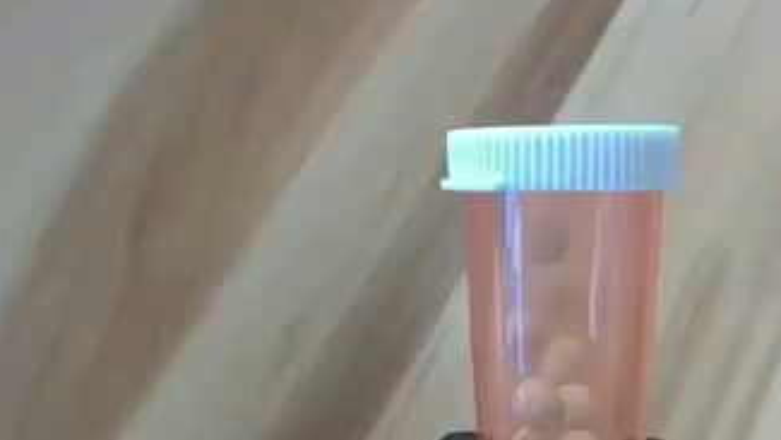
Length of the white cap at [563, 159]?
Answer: Roughly 2.7 cm.
